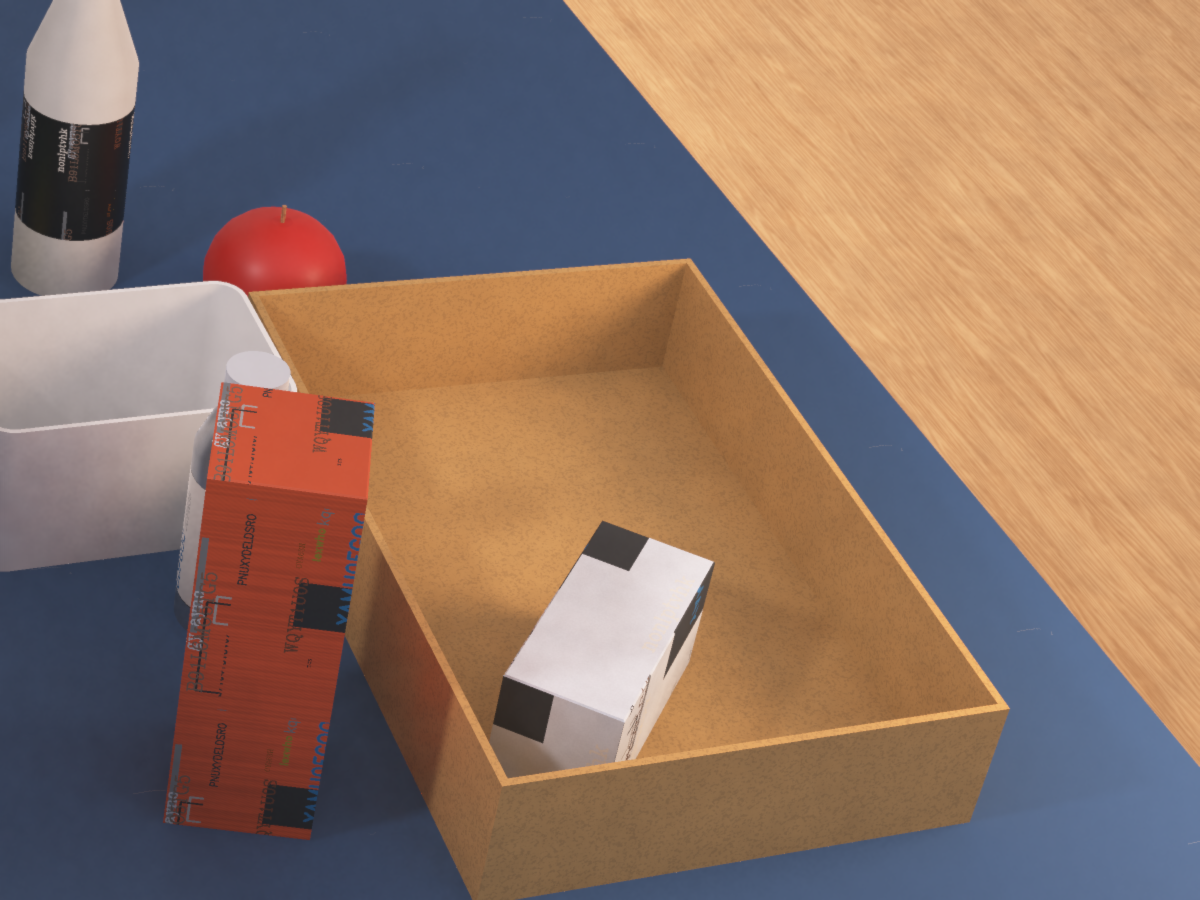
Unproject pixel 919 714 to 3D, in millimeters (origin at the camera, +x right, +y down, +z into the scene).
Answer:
(159, 131, 1452)

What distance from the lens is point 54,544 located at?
4.743 ft

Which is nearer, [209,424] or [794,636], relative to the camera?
[209,424]

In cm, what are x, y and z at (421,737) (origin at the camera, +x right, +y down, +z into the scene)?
(-8.3, 13.4, 136.4)

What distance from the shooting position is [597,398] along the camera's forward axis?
1.648m

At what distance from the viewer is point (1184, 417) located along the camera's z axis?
9.498 ft

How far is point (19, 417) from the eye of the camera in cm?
152.5

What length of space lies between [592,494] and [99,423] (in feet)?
0.957

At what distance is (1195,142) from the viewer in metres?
3.360

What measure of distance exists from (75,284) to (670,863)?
51.3cm

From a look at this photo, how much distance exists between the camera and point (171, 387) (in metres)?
1.554

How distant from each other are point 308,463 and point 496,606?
0.278 metres

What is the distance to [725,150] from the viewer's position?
3151 mm

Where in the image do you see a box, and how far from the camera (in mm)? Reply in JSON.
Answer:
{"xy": [268, 609], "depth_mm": 1251}

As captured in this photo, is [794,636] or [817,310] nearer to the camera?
[794,636]

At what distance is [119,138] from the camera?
5.211 feet

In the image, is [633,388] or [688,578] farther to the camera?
[633,388]

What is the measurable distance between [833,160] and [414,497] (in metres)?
1.702
